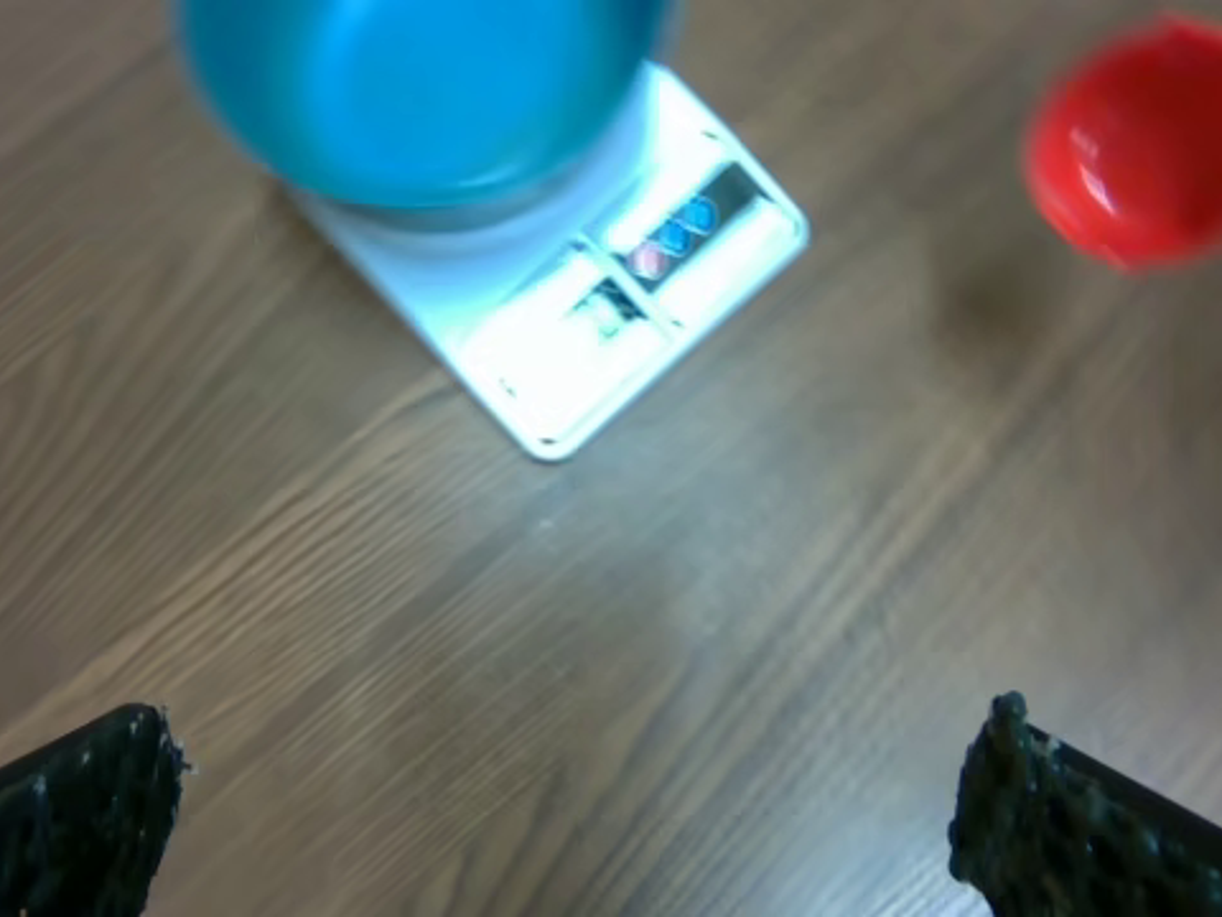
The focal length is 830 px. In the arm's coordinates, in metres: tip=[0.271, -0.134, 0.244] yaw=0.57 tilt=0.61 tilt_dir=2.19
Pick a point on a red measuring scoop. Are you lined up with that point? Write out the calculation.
Red measuring scoop: pixel (1179, 138)
Where the gripper would land if it went straight down: (595, 635)
Offset right in the picture ≈ 0.172 m
Offset up in the picture ≈ 0.151 m
Picture right, in the arm's axes = (cos(yaw), sin(yaw)) = (cos(0.57), sin(0.57)) = (0.842, 0.540)
Picture up, in the arm's axes = (-sin(yaw), cos(yaw)) = (-0.540, 0.842)
Move = offset right * picture right + offset up * picture up = 0.172 * (0.842, 0.540) + 0.151 * (-0.540, 0.842) = (0.063, 0.220) m
Target = tip + move = (0.271, -0.134) + (0.063, 0.220) = (0.334, 0.086) m
Distance to move = sqrt(0.063^2 + 0.220^2) = 0.229 m
Lined up (within 0.02 m)? 0.229 >= 0.02, so no
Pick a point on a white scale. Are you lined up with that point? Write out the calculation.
White scale: pixel (558, 301)
Where the gripper would land if it went straight down: (595, 635)
Offset right in the picture ≈ -0.017 m
Offset up in the picture ≈ 0.135 m
Picture right, in the arm's axes = (cos(yaw), sin(yaw)) = (cos(0.57), sin(0.57)) = (0.842, 0.540)
Picture up, in the arm's axes = (-sin(yaw), cos(yaw)) = (-0.540, 0.842)
Move = offset right * picture right + offset up * picture up = -0.017 * (0.842, 0.540) + 0.135 * (-0.540, 0.842) = (-0.087, 0.104) m
Target = tip + move = (0.271, -0.134) + (-0.087, 0.104) = (0.184, -0.030) m
Distance to move = sqrt((-0.087)^2 + 0.104^2) = 0.136 m
Lined up (within 0.02 m)? 0.136 >= 0.02, so no
